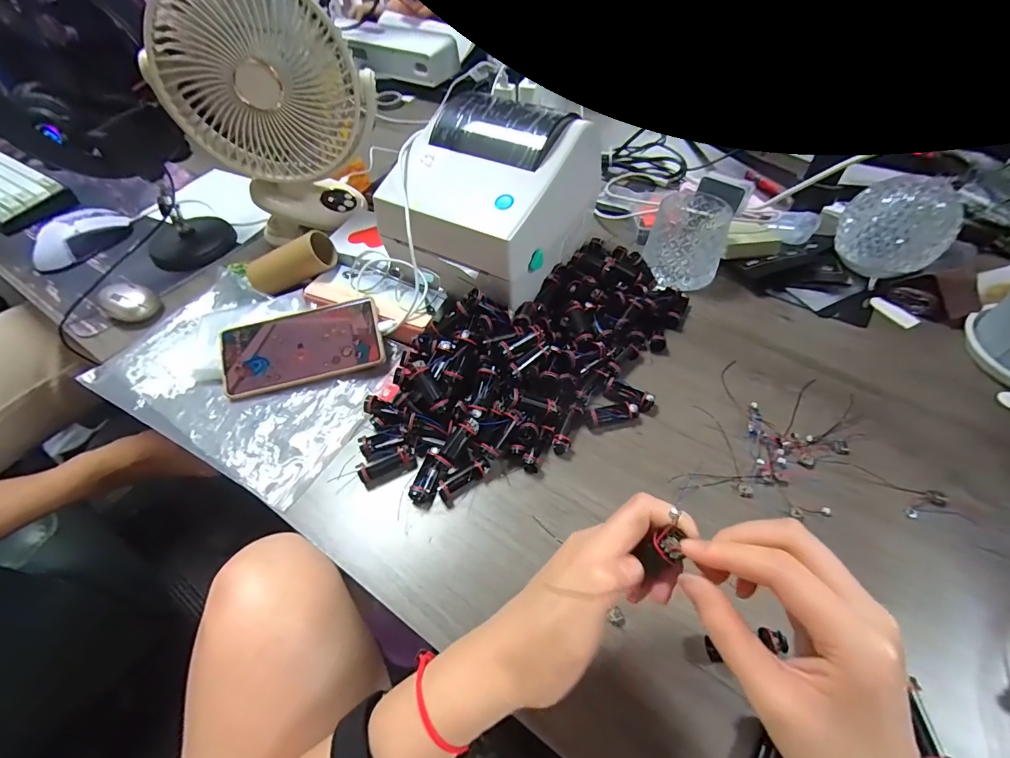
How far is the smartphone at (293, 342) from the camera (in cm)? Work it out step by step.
Opposite edges: (222, 367), (379, 330)
Real span across the view ≈ 16.7 cm
Span in pixels = √((379 - 222)² + (367 - 330)²) = 161 px
Focal length ≈ 440 px
Distance = focal length · real span / span in pixels = 440 · 16.7 / 161 = 45.6 cm
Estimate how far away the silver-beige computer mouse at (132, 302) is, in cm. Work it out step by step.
Opposite edges: (96, 293), (159, 312)
Real span across the view ≈ 7.9 cm
Span in pixels = √((159 - 96)² + (312 - 293)²) = 66 px
Distance = focal length · real span / span in pixels = 440 · 7.9 / 66 = 52.7 cm
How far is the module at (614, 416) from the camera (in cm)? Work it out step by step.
Opposite edges: (590, 419), (639, 409)
Real span across the view ≈ 4.7 cm
Span in pixels = √((639 - 590)² + (419 - 409)²) = 50 px
Distance = focal length · real span / span in pixels = 440 · 4.7 / 50 = 41.4 cm
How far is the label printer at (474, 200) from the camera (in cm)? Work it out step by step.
Opposite edges: (373, 197), (598, 197)
Real span across the view ≈ 24.2 cm
Span in pixels = 598 - 373 = 225 px
Distance = focal length · real span / span in pixels = 440 · 24.2 / 225 = 47.3 cm
